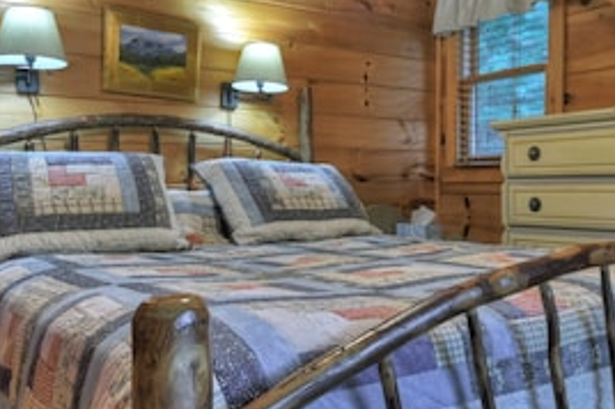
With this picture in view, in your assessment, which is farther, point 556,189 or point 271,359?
point 556,189

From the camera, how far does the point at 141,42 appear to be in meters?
2.81

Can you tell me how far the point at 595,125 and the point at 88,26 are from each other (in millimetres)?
1978

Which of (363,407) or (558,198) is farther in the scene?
(558,198)

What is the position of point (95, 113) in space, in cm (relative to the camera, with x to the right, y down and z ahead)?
(-85, -37, 273)

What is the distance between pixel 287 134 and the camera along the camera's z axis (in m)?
3.25

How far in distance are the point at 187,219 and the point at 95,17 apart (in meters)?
0.94

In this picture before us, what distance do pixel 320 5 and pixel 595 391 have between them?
262 cm

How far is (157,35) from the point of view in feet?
9.36

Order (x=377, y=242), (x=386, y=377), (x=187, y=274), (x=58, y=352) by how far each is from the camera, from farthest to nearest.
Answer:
(x=377, y=242) > (x=187, y=274) > (x=58, y=352) > (x=386, y=377)

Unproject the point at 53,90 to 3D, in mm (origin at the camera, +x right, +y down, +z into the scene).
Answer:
(-983, -443, 2643)

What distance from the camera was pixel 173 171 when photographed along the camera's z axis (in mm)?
2891

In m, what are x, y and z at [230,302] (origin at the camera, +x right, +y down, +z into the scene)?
(-0.13, 0.16, 1.17)

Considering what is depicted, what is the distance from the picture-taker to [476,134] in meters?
3.67

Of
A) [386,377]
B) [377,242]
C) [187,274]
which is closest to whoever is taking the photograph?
[386,377]

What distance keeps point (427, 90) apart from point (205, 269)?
2384 millimetres

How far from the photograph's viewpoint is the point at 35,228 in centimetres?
200

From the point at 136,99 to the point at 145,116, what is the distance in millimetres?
81

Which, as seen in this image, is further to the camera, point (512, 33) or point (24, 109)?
point (512, 33)

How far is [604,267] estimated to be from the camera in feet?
3.52

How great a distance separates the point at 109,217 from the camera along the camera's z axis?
7.02 feet

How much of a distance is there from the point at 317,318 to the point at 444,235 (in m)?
2.71

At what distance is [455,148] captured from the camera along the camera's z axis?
3.73 meters
